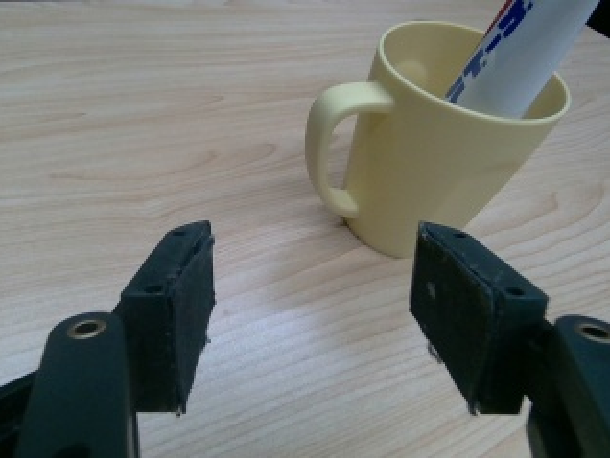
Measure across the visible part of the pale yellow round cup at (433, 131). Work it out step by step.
Physical size ≈ 8.3 cm
Endpoints: (370, 69), (494, 192)
Apparent size = √((494 − 370)² + (192 − 69)²) = 175 px
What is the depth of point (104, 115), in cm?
28.3
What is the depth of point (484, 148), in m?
0.169
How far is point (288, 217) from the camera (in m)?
0.248
